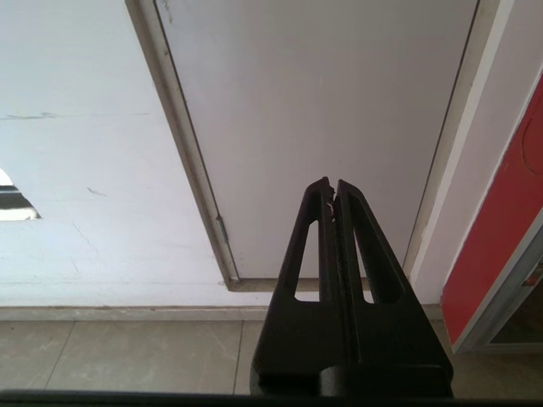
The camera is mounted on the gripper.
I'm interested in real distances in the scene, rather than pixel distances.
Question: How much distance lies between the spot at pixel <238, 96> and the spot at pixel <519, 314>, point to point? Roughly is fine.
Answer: 791 millimeters or so.

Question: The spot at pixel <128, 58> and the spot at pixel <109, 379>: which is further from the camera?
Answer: Probably the spot at pixel <109, 379>.

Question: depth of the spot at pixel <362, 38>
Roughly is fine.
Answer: Estimated at 604 millimeters.

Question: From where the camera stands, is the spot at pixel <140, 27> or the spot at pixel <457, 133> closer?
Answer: The spot at pixel <140, 27>, I think.

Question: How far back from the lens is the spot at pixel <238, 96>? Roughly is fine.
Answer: It's 704 millimeters away.

